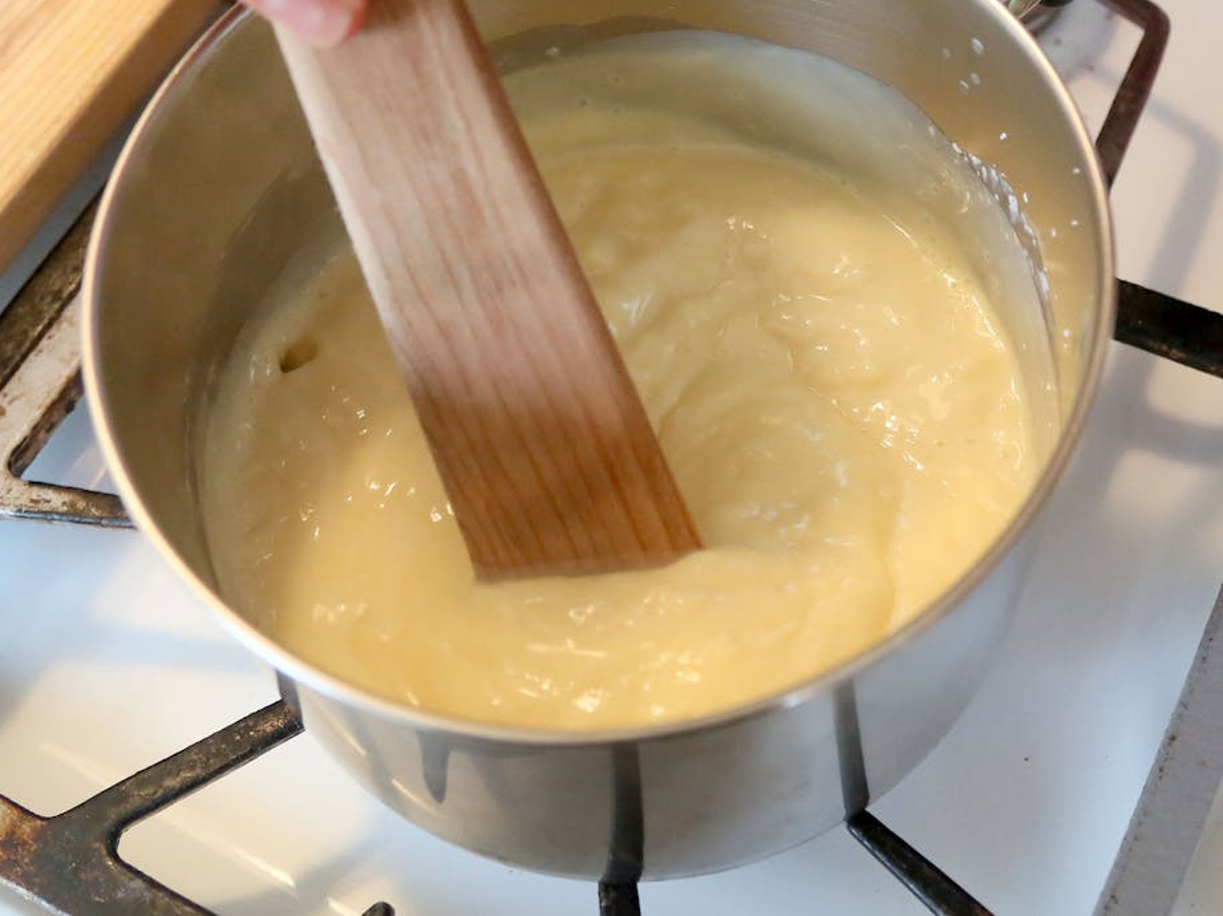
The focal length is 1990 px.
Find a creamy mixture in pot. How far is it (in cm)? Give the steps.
Location: (740, 372)
Endpoints: (247, 613), (1012, 236)
Size in the image = √((1012 − 247)² + (613 − 236)²) = 853 px
Actual size ≈ 19.0 cm
Depth = focal length × actual size / size in the image = 1990 × 19.0 / 853 = 44.3 cm
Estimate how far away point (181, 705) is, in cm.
41.3
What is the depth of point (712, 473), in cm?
43.5
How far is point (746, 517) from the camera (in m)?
0.425
